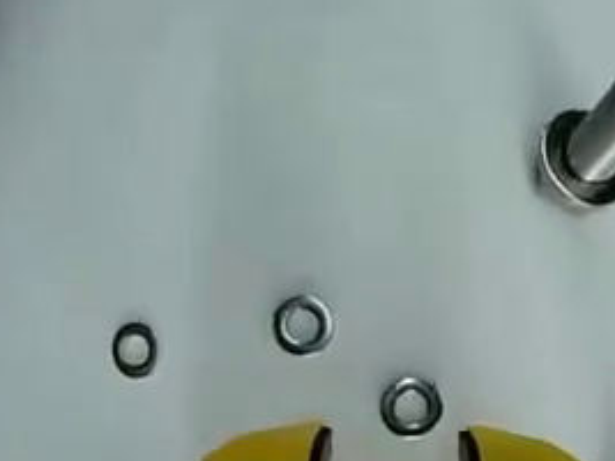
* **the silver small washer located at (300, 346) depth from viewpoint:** 15 cm
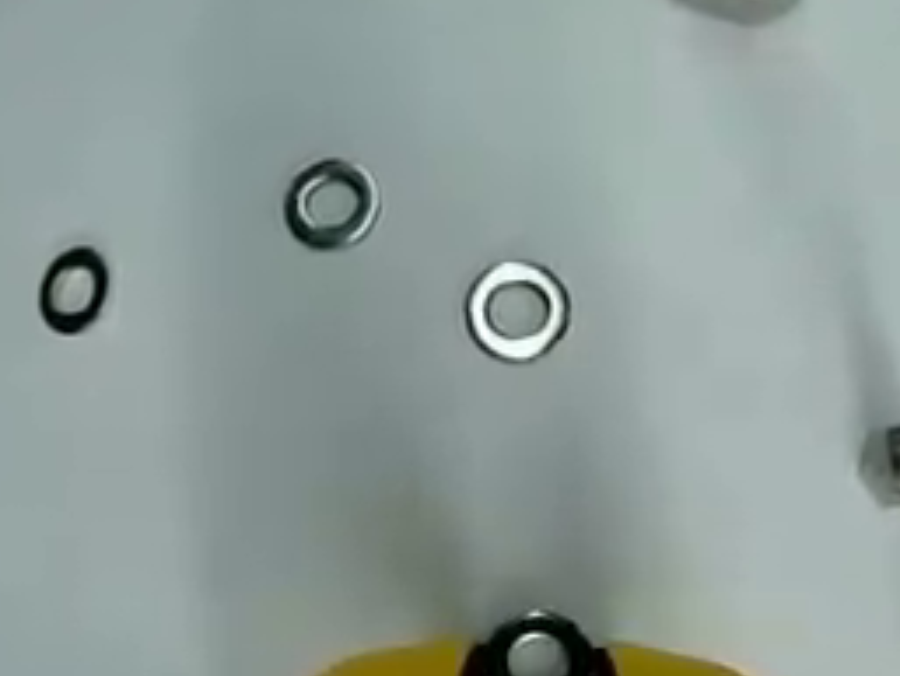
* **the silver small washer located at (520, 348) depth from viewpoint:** 13 cm
